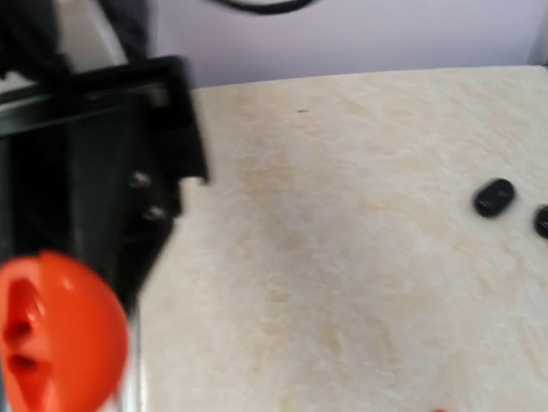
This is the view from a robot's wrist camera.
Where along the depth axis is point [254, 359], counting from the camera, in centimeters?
41.5 cm
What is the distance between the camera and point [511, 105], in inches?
26.8 in
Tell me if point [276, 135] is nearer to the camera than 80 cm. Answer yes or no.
yes
